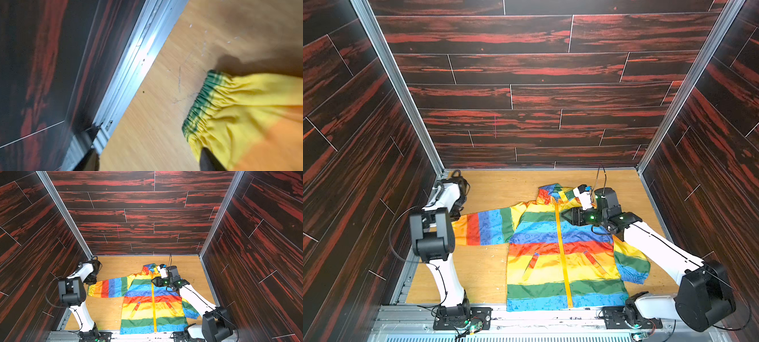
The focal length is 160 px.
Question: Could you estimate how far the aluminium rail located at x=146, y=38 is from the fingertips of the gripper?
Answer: Approximately 15.3 centimeters.

